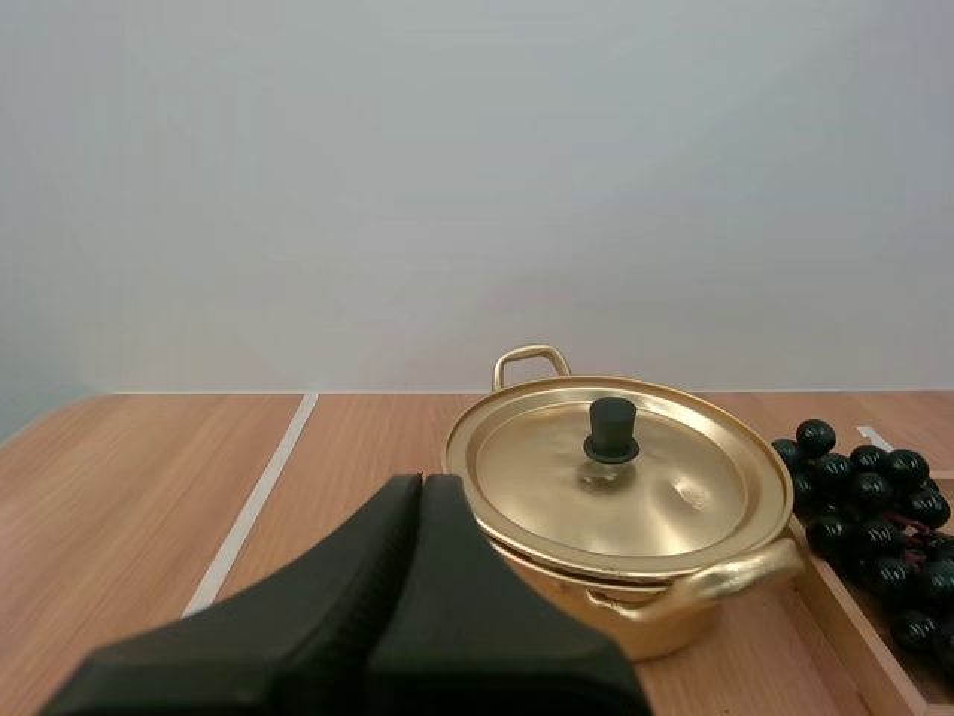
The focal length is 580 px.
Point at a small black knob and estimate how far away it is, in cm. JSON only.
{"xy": [610, 427], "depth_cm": 27.6}
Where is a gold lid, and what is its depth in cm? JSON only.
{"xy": [656, 478], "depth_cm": 27.4}
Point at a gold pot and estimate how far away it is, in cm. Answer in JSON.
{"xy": [641, 618], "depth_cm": 22.1}
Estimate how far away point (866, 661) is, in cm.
24.8
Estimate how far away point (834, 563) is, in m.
0.290
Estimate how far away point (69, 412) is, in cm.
47.7
